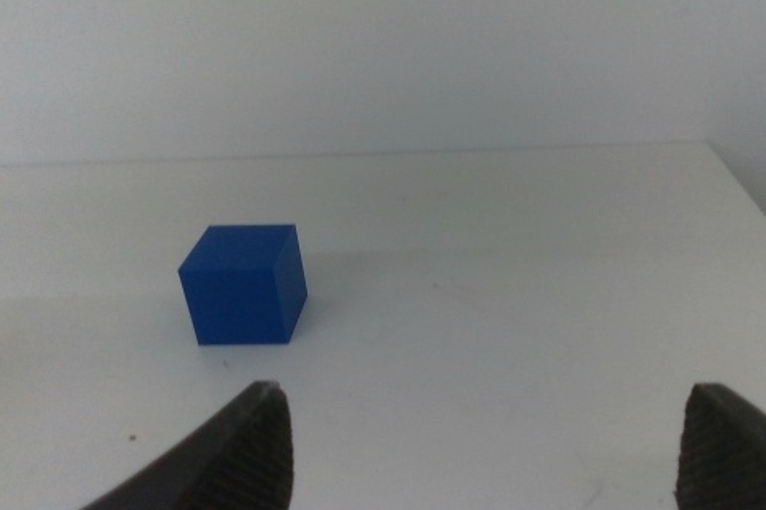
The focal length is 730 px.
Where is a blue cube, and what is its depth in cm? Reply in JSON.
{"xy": [243, 283], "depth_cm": 39.1}
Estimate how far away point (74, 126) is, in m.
0.646
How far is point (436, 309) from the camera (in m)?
0.435
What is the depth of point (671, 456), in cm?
33.2
